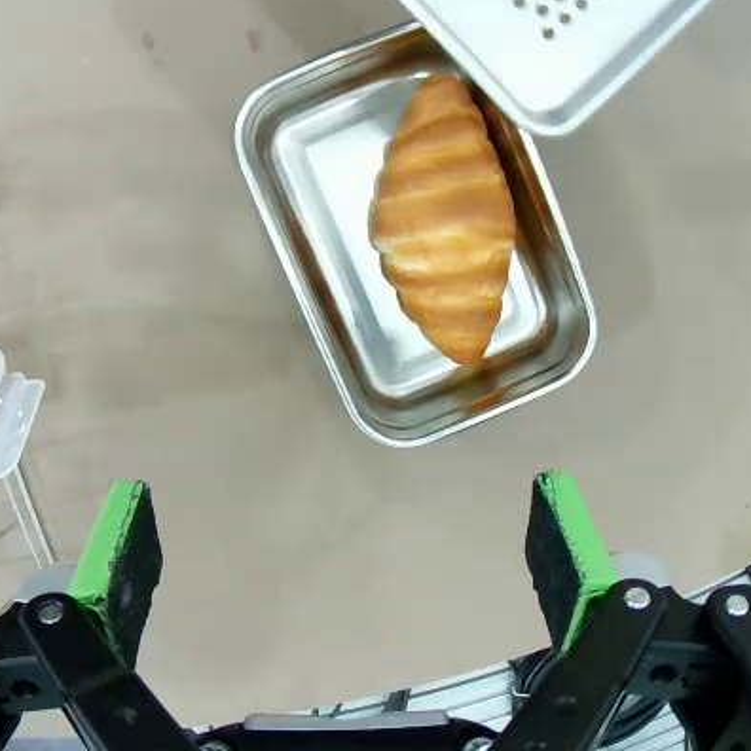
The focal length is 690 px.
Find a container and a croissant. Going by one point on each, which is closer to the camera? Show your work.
Container: pixel (313, 133), depth ≈ 35.6 cm
Croissant: pixel (440, 209), depth ≈ 31.8 cm
Comparison: 31.8 < 35.6
Answer: croissant
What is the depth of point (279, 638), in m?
0.40
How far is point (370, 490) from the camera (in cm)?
38.3
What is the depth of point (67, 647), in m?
0.08
